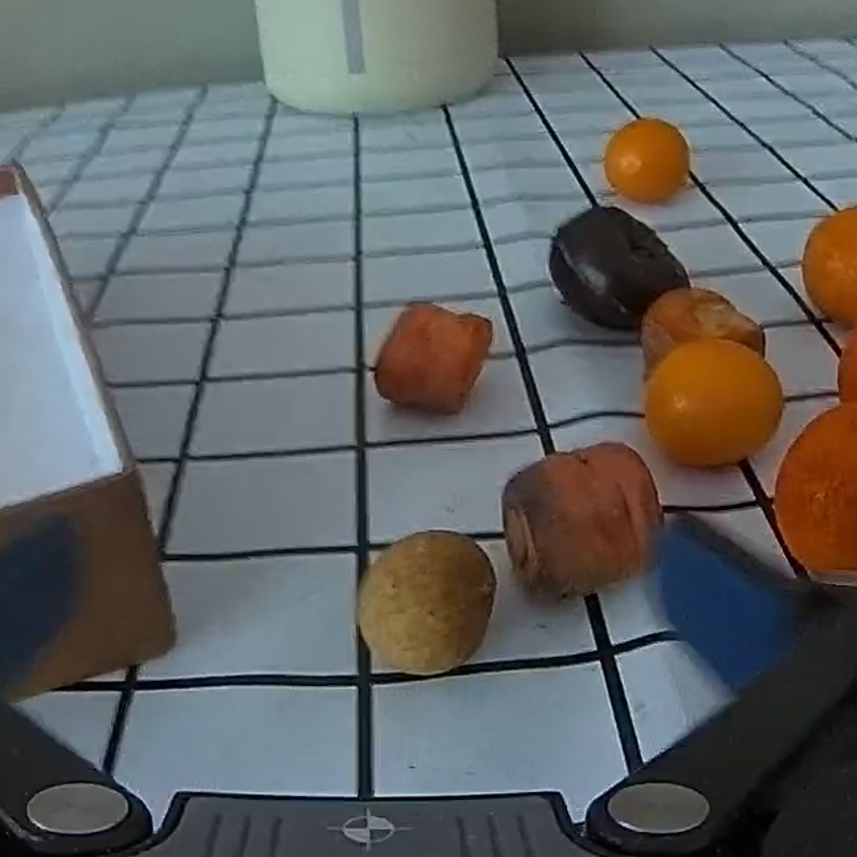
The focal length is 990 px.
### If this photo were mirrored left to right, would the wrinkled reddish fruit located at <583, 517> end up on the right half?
no

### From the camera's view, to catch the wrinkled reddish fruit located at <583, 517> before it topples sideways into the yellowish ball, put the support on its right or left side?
left

